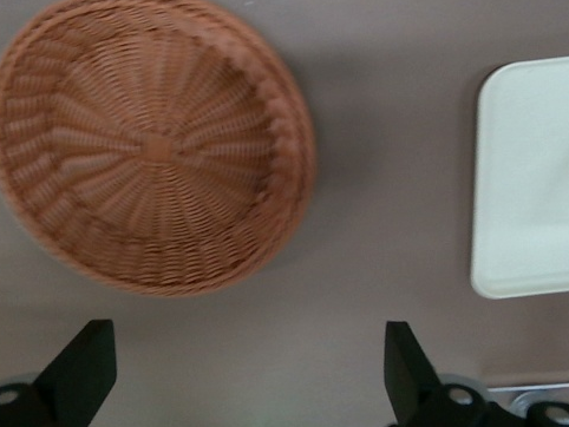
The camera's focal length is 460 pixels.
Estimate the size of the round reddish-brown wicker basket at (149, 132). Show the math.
Actual size ~ 28.6 cm
Edge pixels: (10, 46), (291, 233)
Size in pixels = sqrt((291 - 10)**2 + (233 - 46)**2) = 338 px
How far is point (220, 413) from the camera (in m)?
0.60
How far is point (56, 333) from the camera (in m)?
0.55
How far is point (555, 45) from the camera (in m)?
0.43
